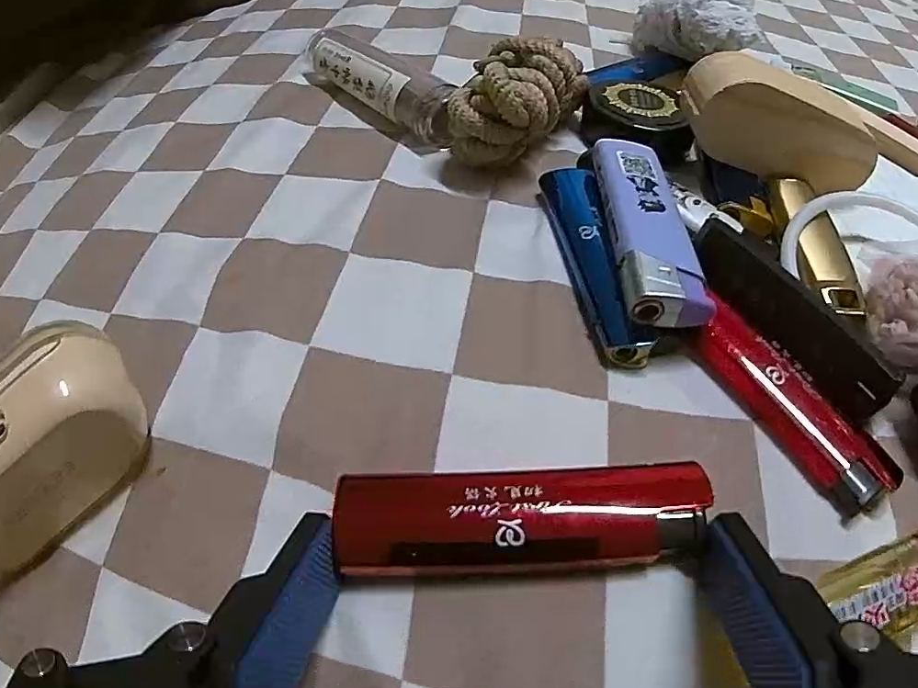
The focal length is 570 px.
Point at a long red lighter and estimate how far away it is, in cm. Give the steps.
Position in the image: (524, 519)
Endpoints: (521, 471), (525, 573)
Size in the image = √((525 − 521)² + (573 − 471)²) = 102 px
True size ≈ 2.0 cm
Depth = focal length × true size / size in the image = 570 × 2.0 / 102 = 11.2 cm
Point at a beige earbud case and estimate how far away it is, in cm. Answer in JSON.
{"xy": [32, 425], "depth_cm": 8.9}
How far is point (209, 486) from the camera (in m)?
0.12
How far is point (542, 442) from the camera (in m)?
0.13
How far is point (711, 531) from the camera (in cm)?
10.5
